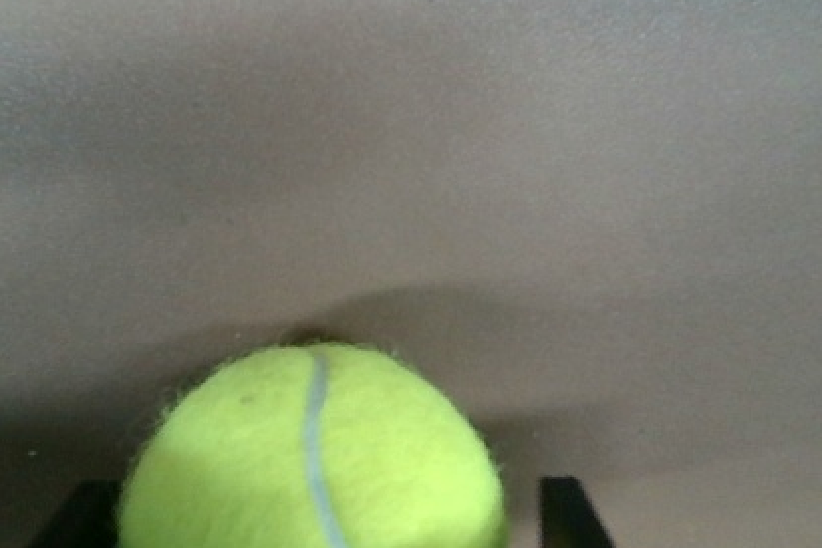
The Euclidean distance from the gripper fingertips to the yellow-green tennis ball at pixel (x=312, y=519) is 5.6 cm.
